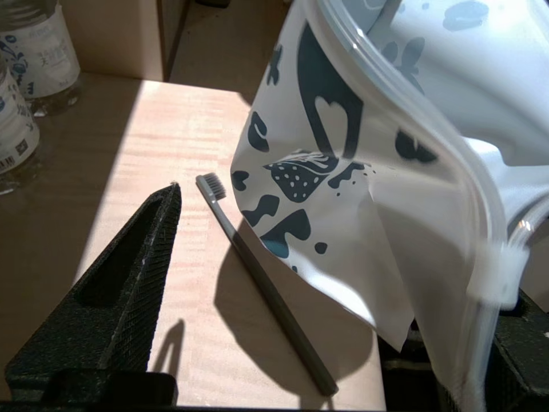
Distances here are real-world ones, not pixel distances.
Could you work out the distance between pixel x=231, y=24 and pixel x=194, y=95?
1.486 meters
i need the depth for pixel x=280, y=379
0.218 meters
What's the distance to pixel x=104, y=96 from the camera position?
0.332 meters
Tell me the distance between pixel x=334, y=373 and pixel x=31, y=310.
0.190 meters
